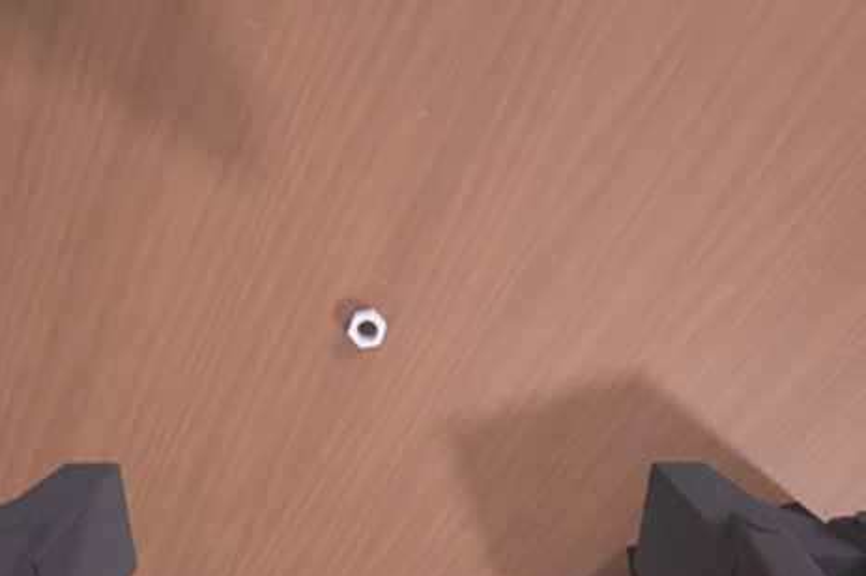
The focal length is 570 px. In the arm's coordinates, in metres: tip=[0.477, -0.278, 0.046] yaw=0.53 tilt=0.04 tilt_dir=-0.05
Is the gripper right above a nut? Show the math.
Nut: at (367, 339)
Where the gripper would land: (377, 361)
Offset right in the image ≈ -0.003 m
Offset up in the image ≈ 0.007 m
Image right, in the arm's axes = (cos(yaw), sin(yaw)) = (cos(0.53), sin(0.53)) = (0.863, 0.506)
Image up, in the arm's axes = (-sin(yaw), cos(yaw)) = (-0.506, 0.863)
Move = offset right * image right + offset up * image up = -0.003 * (0.863, 0.506) + 0.007 * (-0.506, 0.863) = (-0.006, 0.005) m
New position = tip + move = (0.477, -0.278) + (-0.006, 0.005) = (0.471, -0.273) m
Distance to move = sqrt((-0.006)^2 + 0.005^2) = 0.008 m
Lined up (within 0.02 m)? 0.008 < 0.02, so yes
